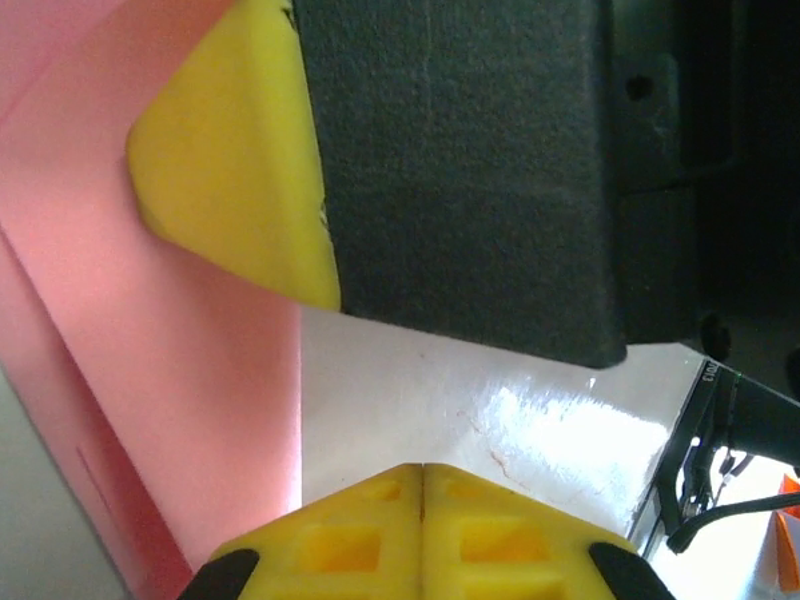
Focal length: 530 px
**Question:** How far laterally do the gripper fingers have to travel to be aligned with the paper sheet seen at 147,417?
1: 1.8 inches left
2: 1.8 inches right
**Answer:** 1

**Question:** Determine the vertical component, in the gripper camera image, of the paper sheet seen at 147,417's offset from the gripper's pointing line.
**Answer:** 0.7 inches up

